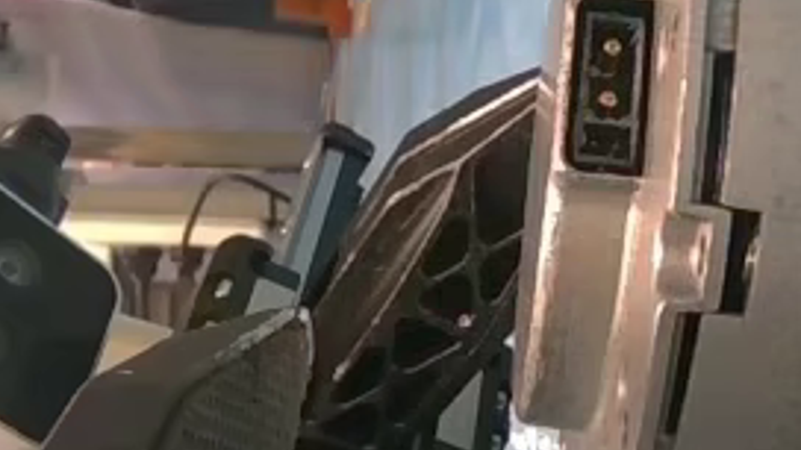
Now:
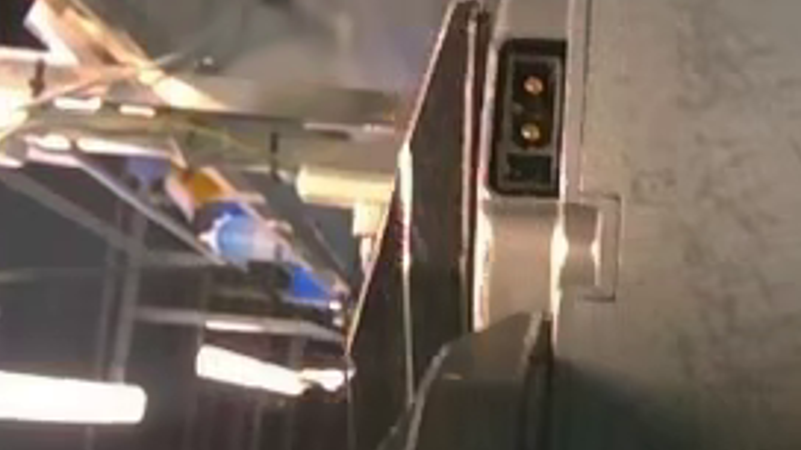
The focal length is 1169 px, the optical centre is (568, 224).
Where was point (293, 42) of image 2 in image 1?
[1, 84]
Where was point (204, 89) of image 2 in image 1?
out of view
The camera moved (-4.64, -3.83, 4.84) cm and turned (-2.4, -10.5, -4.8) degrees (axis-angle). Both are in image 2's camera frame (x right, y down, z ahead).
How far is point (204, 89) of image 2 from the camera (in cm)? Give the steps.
Match in image 1: out of view, so can't triangulate
Depth by eye ≈ 91.9 cm
